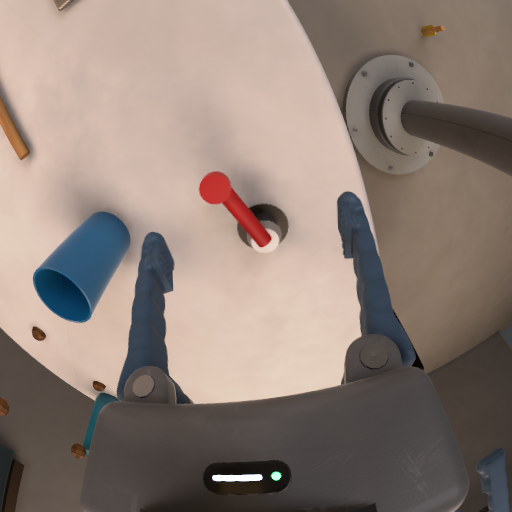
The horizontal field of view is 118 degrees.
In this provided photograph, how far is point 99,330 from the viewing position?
0.36 m

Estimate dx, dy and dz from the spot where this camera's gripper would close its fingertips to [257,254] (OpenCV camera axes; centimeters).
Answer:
(0.6, 1.8, 11.3)

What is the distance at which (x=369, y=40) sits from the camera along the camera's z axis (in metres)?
0.65

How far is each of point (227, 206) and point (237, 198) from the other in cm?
1.1

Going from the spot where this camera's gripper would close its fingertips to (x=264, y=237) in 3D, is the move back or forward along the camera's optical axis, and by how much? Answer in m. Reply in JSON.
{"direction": "forward", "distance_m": 0.058}

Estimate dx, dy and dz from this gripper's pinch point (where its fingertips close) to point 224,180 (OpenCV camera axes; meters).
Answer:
(-0.021, -0.041, 0.014)

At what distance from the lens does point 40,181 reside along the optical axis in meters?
0.21

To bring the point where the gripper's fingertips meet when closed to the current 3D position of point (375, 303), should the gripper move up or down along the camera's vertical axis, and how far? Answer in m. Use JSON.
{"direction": "down", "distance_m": 0.037}

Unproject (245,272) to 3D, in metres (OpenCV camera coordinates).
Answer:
(-0.013, 0.020, 0.303)

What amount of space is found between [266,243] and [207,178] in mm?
85

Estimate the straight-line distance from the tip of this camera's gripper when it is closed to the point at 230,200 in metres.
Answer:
0.05

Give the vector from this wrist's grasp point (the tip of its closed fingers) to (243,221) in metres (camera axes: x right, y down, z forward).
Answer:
(-0.007, -0.012, 0.047)

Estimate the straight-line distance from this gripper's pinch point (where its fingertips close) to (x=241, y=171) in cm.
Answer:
8.6

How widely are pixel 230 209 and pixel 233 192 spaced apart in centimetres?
1.5

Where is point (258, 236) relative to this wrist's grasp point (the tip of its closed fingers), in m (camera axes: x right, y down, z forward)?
(0.006, 0.001, 0.056)

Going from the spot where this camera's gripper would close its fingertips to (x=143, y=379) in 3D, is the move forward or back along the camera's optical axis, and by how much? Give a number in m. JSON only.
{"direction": "back", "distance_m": 0.103}

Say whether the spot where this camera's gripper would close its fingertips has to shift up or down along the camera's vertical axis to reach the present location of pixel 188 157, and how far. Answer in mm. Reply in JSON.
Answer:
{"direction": "up", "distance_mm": 76}

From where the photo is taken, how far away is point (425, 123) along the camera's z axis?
0.59 metres

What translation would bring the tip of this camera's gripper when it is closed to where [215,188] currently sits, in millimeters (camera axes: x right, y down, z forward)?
(-29, -35, 17)

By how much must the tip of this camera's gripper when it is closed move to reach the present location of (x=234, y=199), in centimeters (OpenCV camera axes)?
(-1.5, -3.0, 3.6)
